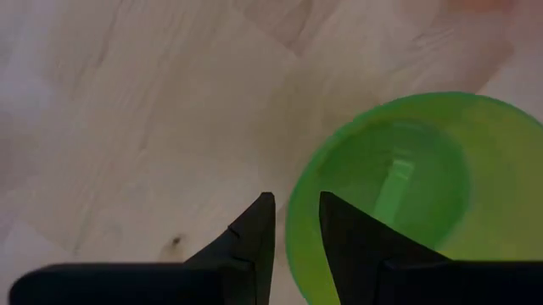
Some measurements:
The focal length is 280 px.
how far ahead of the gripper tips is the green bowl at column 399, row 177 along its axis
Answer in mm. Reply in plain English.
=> The gripper's remaining advance to be level with the green bowl at column 399, row 177 is 42mm.
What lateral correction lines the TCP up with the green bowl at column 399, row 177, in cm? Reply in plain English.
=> Laterally, the green bowl at column 399, row 177 lies away from the gripper tips by 5.9cm right.
